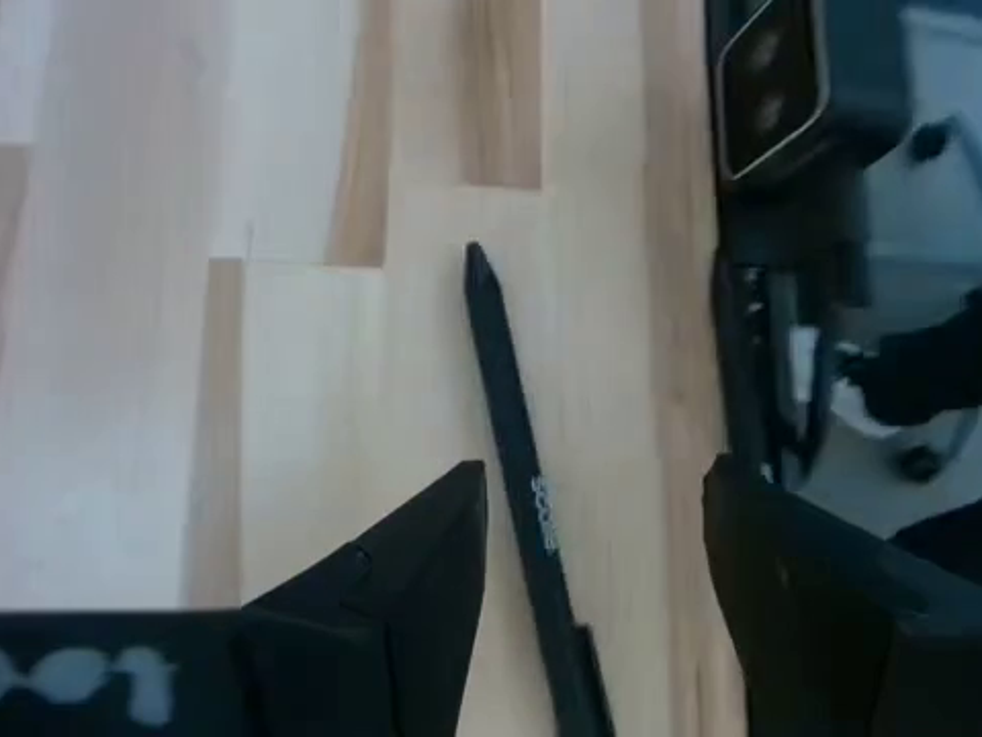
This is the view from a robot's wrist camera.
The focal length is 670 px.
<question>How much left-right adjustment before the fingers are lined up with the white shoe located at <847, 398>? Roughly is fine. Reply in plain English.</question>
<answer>Lining my fingers up with the white shoe located at <847, 398> takes a sideways move of 0.08m right.</answer>
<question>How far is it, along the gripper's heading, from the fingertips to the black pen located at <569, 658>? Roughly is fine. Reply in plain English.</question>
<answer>Counting only the direction the gripper points, the black pen located at <569, 658> is ahead of the jaw tips by 0.04m.</answer>
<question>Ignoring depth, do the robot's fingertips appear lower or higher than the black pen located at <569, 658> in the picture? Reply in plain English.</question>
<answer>In the picture, the robot's fingertips appear higher than the black pen located at <569, 658>.</answer>
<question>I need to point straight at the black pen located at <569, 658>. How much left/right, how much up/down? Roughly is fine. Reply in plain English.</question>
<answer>Lining the jaws up with the black pen located at <569, 658> requires a translation of 0.00m left and 0.07m down.</answer>
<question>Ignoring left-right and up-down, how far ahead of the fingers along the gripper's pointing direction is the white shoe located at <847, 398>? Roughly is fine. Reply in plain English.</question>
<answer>The gripper's remaining advance to be level with the white shoe located at <847, 398> is 0.08m.</answer>
